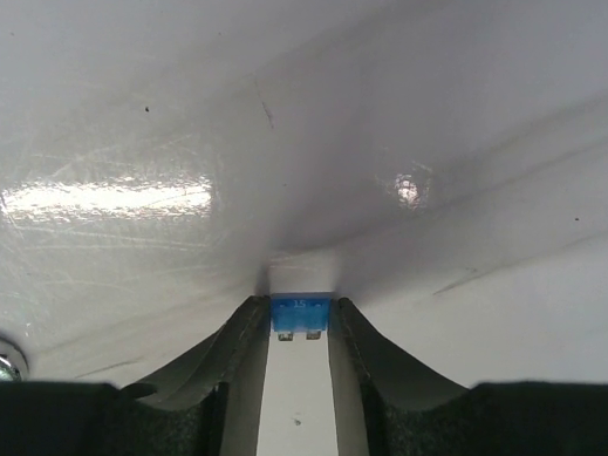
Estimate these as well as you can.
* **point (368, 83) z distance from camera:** 0.111 metres
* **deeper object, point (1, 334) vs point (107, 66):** point (1, 334)
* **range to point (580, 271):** 0.146 metres
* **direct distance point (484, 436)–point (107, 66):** 0.109 metres
